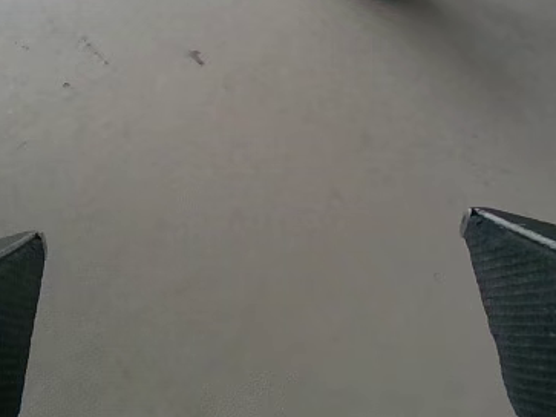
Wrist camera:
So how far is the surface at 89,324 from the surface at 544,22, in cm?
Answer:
About 34 centimetres apart.
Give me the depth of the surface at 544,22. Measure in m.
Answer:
Approximately 0.38 metres.
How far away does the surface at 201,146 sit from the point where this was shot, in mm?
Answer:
That's 187 millimetres.
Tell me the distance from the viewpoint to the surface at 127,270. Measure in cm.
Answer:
It's about 15 centimetres away.
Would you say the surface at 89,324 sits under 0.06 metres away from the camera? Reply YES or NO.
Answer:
NO.
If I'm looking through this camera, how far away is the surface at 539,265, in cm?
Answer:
The depth is 8 centimetres.
